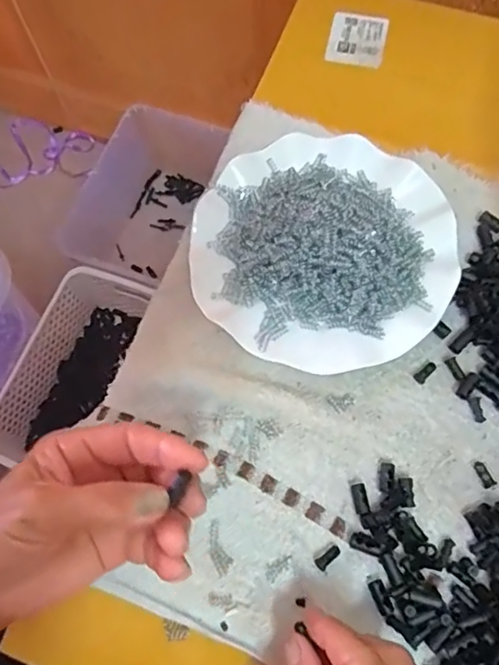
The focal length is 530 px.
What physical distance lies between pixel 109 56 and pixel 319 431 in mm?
754

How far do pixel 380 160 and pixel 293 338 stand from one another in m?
0.16

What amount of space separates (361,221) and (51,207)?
74.7 centimetres

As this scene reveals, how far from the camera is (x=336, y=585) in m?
0.32

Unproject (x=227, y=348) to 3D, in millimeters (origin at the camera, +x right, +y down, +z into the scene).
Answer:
(-15, 11, 374)

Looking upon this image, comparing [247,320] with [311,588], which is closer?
[311,588]

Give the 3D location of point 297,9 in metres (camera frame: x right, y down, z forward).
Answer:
(0.043, -0.293, 0.485)

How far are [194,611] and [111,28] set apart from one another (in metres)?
0.81

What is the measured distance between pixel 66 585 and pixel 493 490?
260mm

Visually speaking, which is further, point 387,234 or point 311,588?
point 387,234

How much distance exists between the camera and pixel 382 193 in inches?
15.67

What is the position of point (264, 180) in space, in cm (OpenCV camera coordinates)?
(1.1, -11.5, 40.4)

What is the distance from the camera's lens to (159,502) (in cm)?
26.0

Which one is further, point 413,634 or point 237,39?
point 237,39

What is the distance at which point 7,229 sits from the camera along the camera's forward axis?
94.9 cm

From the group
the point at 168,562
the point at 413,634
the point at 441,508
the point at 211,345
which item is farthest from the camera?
the point at 211,345

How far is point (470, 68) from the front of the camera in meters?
0.47

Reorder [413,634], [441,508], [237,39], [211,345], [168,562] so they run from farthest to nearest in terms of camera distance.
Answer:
[237,39], [211,345], [441,508], [413,634], [168,562]

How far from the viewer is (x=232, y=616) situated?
319 mm

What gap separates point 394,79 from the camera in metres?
0.47

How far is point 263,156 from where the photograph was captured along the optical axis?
408 millimetres

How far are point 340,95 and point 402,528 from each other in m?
0.36

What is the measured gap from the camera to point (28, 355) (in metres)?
0.79
